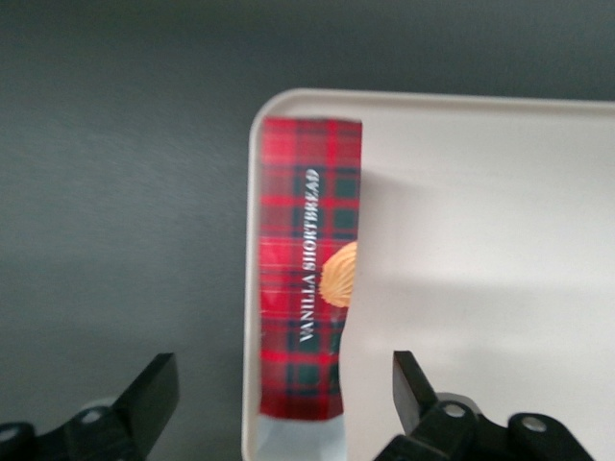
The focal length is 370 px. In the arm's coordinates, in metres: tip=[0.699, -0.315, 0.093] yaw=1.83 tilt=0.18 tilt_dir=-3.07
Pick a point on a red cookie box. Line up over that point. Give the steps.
Red cookie box: pixel (306, 279)
Where the gripper would land: (282, 354)
Error right in the image ~ 0.010 m
Error up in the image ~ 0.037 m
Image right, in the arm's axes = (cos(yaw), sin(yaw)) = (cos(1.83), sin(1.83)) = (-0.256, 0.967)
Image up, in the arm's axes = (-sin(yaw), cos(yaw)) = (-0.967, -0.256)
Move = error right * image right + error up * image up = 0.010 * (-0.256, 0.967) + 0.037 * (-0.967, -0.256) = (-0.038, 0.000) m
Target = tip + move = (0.699, -0.315) + (-0.038, 0.000) = (0.661, -0.315) m
Length of the move = sqrt((-0.038)**2 + 0.000**2) = 0.038 m
Lined up already (within 0.02 m)? 0.038 >= 0.02, so no
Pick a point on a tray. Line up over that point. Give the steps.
Tray: pixel (500, 212)
Where the gripper would land: (282, 354)
Error right in the image ~ 0.145 m
Error up in the image ~ 0.067 m
Image right, in the arm's axes = (cos(yaw), sin(yaw)) = (cos(1.83), sin(1.83)) = (-0.256, 0.967)
Image up, in the arm's axes = (-sin(yaw), cos(yaw)) = (-0.967, -0.256)
Move = error right * image right + error up * image up = 0.145 * (-0.256, 0.967) + 0.067 * (-0.967, -0.256) = (-0.102, 0.123) m
Target = tip + move = (0.699, -0.315) + (-0.102, 0.123) = (0.597, -0.192) m
Length of the move = sqrt((-0.102)**2 + 0.123**2) = 0.160 m
Lined up already (within 0.02 m)? 0.160 >= 0.02, so no
